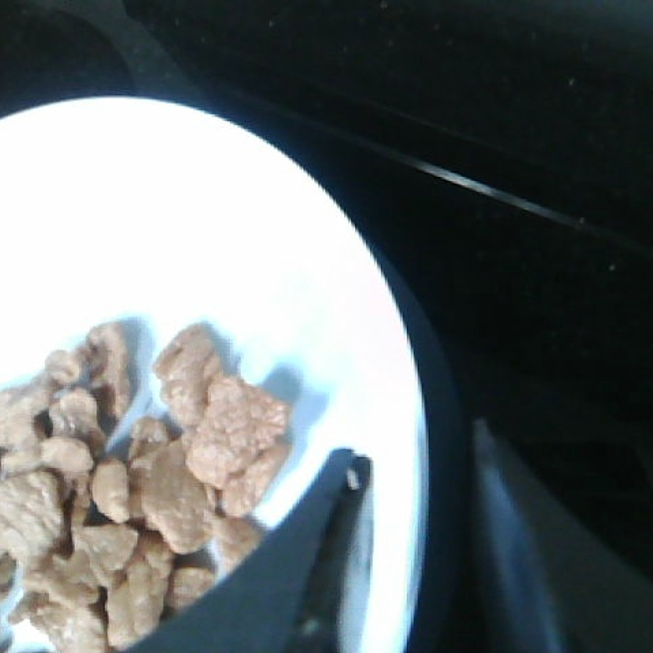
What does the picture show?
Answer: A round white dish holding brown, lumpy chunks that look like cooked meat sits on a shiny black surface, with blurry dark gripper parts at the bottom.
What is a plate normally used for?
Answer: Serving or holding food
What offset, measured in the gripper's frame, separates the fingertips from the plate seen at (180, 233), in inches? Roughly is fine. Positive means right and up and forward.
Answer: [-2, +1, +3]
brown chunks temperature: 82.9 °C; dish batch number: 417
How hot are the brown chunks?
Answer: The brown chunks are at 82.9 °C.
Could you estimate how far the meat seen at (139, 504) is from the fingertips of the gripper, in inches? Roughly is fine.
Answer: 3
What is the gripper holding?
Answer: Nothing that can be clearly seen
